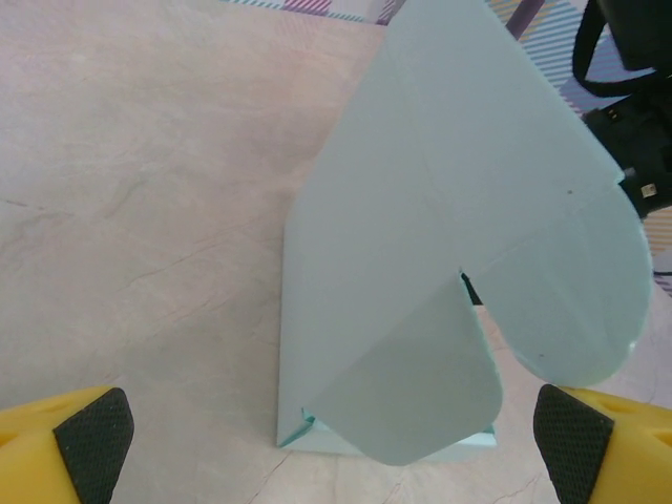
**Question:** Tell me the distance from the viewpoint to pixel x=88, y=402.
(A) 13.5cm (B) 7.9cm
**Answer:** (B) 7.9cm

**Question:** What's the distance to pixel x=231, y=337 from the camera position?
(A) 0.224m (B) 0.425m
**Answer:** (A) 0.224m

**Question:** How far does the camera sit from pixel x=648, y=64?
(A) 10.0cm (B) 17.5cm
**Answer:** (B) 17.5cm

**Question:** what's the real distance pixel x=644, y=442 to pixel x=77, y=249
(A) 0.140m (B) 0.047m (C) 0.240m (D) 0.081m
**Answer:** (C) 0.240m

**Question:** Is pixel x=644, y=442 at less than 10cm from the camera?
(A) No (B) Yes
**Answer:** (B) Yes

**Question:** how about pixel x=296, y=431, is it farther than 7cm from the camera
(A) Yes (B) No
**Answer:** (A) Yes

